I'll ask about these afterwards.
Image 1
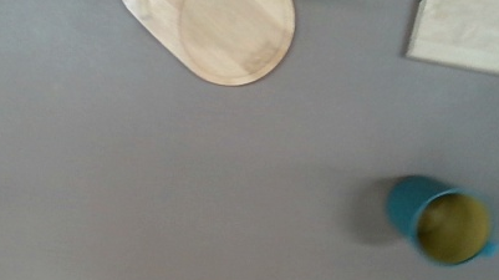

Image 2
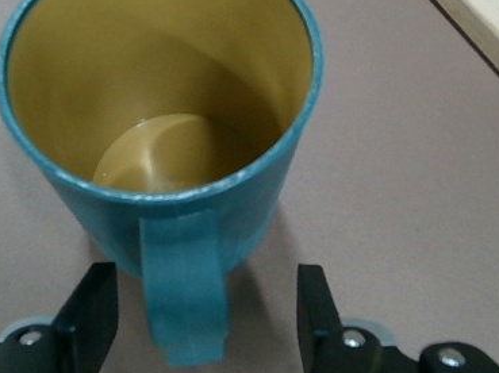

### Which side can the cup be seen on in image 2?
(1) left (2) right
1

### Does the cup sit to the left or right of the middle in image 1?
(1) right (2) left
1

